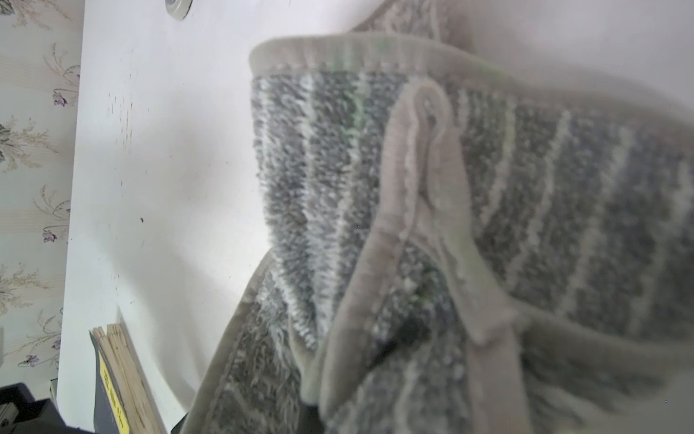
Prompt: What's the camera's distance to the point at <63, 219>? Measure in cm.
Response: ~54.8 centimetres

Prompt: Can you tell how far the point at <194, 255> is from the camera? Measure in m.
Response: ~0.203 metres

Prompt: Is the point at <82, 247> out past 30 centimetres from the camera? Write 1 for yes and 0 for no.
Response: 1

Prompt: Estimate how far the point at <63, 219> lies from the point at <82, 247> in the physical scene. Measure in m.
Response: ~0.199 metres

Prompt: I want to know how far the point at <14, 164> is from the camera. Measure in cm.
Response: ~49.5 centimetres

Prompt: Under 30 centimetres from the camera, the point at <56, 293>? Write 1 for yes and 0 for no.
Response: 0

